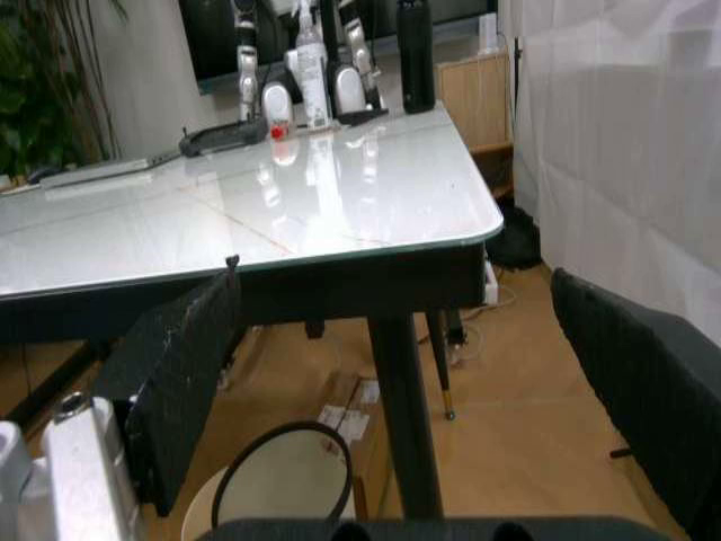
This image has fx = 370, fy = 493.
From the lens, the surface at x=665, y=77 is about ninety-one centimetres away.
Out of the surface at x=254, y=347 and the surface at x=544, y=487, the one further from the camera is the surface at x=254, y=347.
Relative to the camera, the surface at x=41, y=32 sits at a depth of two hundred thirty centimetres.
In this photo, of the surface at x=383, y=464 and the surface at x=25, y=90, the one closer to the camera is the surface at x=383, y=464.
From where the picture was taken, the surface at x=646, y=211 is about one hundred centimetres away.
